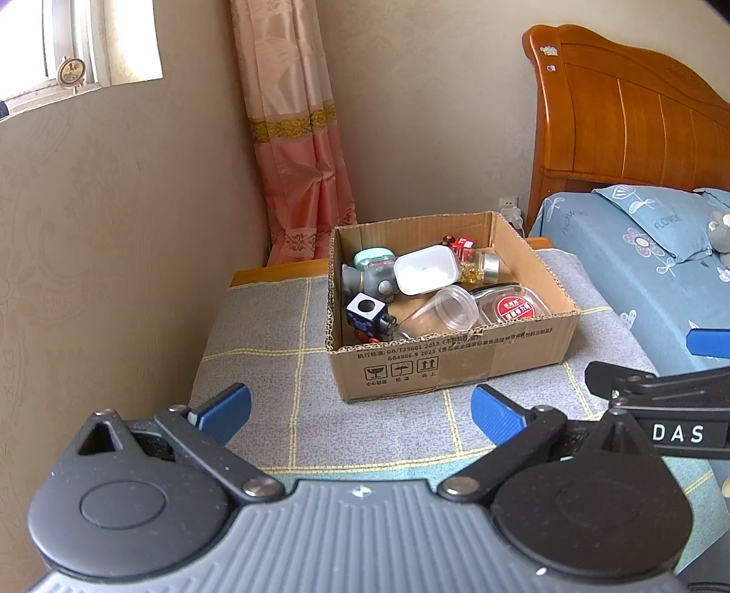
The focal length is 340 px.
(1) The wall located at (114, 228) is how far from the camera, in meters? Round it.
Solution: around 0.32 meters
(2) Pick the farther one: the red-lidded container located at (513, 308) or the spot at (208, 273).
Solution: the spot at (208, 273)
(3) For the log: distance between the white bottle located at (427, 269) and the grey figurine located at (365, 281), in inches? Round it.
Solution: around 3 inches
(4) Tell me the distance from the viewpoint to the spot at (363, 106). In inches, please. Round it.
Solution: around 40 inches
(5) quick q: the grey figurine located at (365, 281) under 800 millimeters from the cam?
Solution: yes
